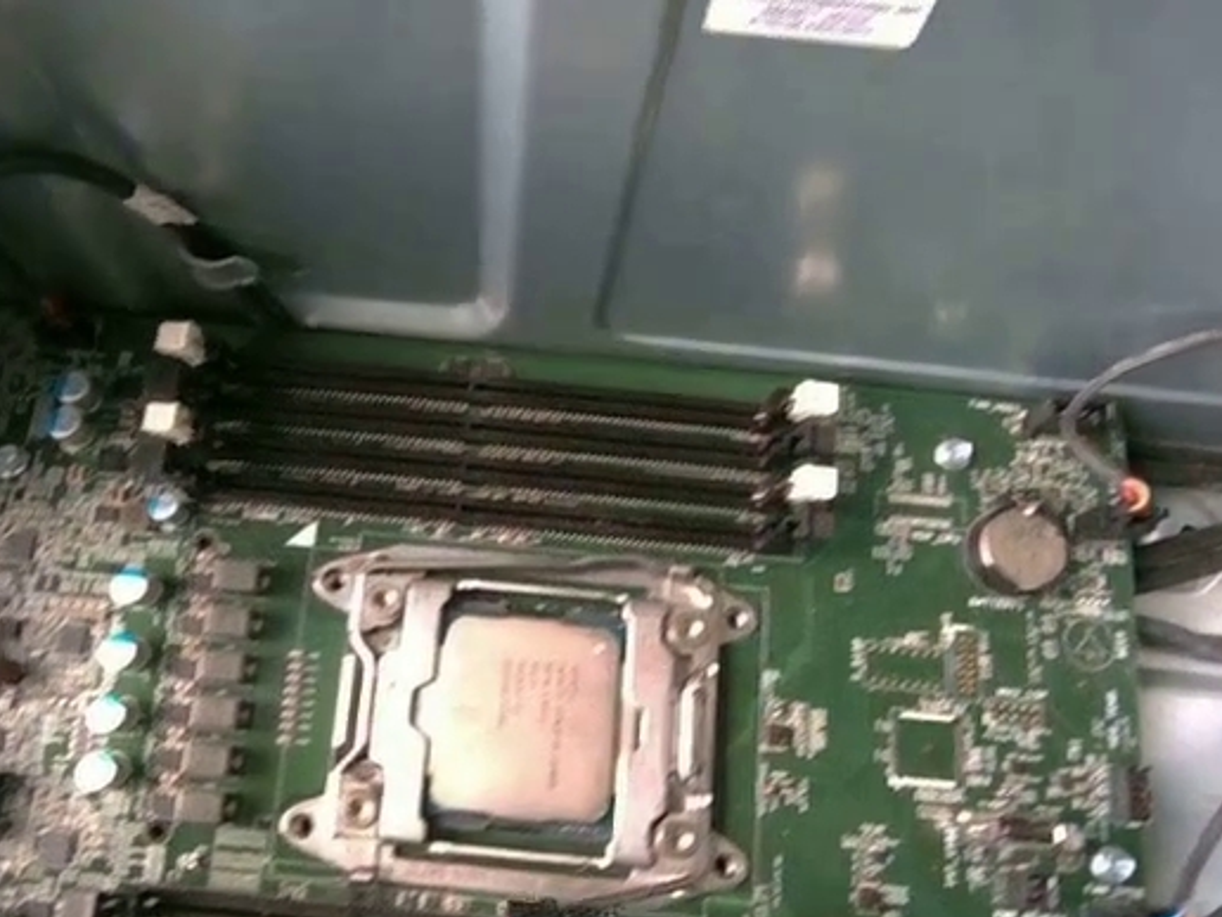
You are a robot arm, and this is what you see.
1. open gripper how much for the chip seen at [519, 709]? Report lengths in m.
0.043 m.
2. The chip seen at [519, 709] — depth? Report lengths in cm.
20.6 cm.
